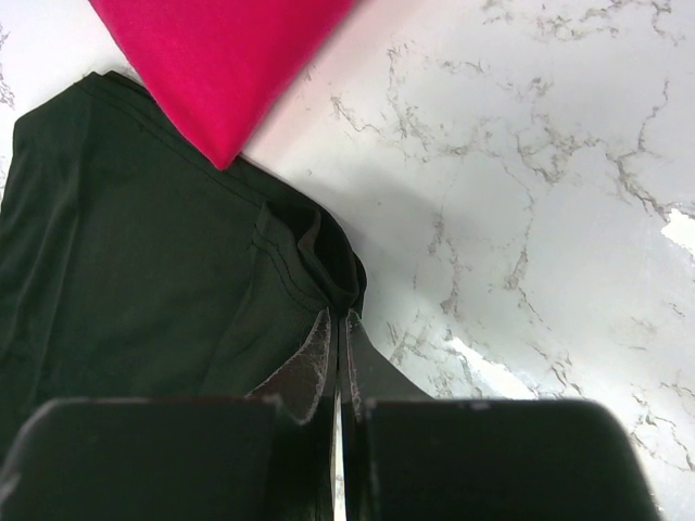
- Work out how far the point at (178, 81) is from the point at (503, 18). Use inches. Digits only.
= 5.4
- If I drew a straight line from the point at (352, 246) to the point at (167, 276), how long would it be, in inches? Digits only.
= 4.8
- depth of the point at (167, 276)
Use inches. Digits only.
= 9.7
